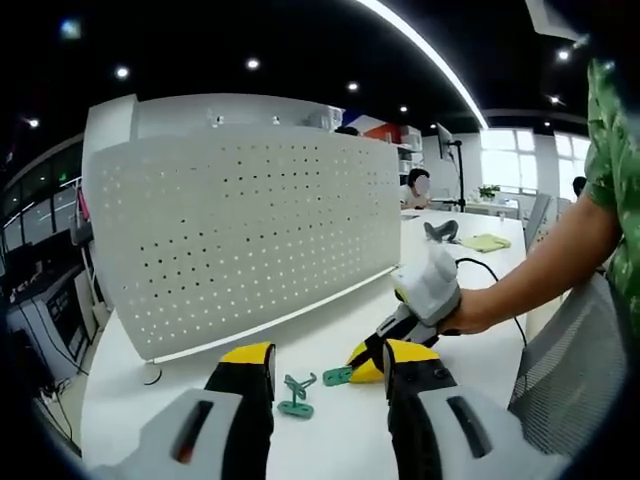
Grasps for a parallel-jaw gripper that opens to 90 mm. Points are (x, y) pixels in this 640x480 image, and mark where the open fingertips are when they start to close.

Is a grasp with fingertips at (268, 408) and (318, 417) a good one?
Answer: No

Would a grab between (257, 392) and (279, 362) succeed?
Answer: No

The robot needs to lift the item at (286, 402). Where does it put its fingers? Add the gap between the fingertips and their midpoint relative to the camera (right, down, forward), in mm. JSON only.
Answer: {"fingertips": [[275, 399], [311, 400]], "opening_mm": 46, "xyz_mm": [-41, 197, 214]}

